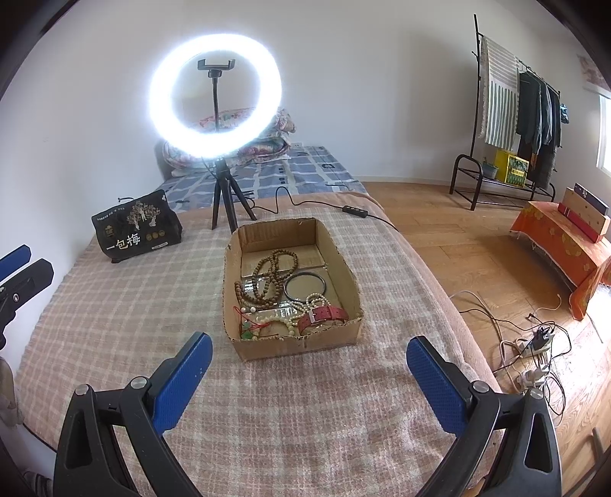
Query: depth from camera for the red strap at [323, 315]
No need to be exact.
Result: Roughly 11 inches.
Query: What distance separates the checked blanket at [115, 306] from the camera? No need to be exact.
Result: Roughly 14 inches.
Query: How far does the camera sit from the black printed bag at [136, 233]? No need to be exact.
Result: Roughly 19 inches.
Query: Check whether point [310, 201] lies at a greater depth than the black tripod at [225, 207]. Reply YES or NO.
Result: YES.
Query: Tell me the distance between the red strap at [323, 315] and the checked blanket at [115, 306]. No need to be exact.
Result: Roughly 17 inches.
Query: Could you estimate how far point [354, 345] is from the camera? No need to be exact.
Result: Roughly 12 inches.
